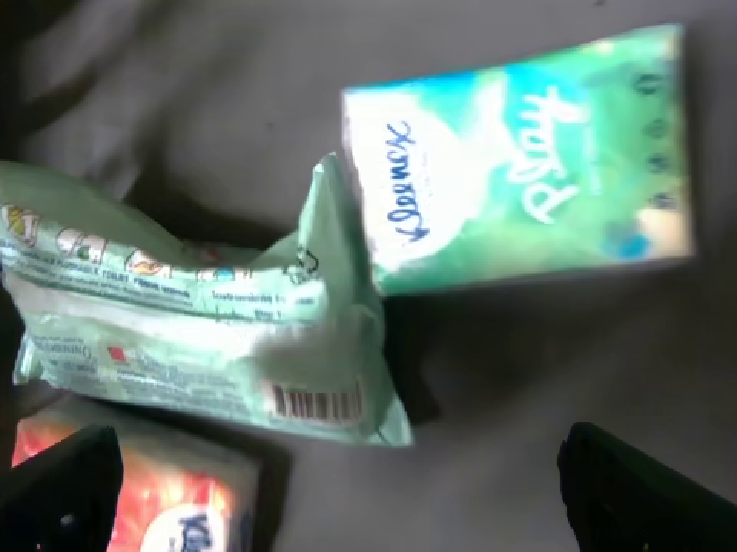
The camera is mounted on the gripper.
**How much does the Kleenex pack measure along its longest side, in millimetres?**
76

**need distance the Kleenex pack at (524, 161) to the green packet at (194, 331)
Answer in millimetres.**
91

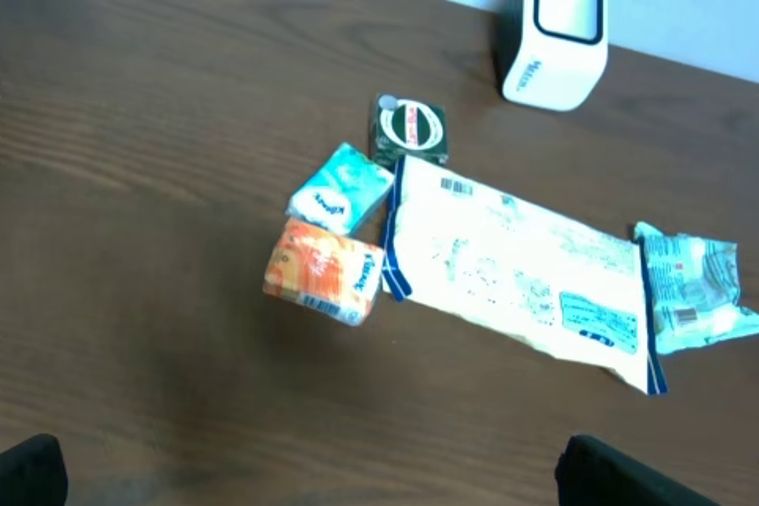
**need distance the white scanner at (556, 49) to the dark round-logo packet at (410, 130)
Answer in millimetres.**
168

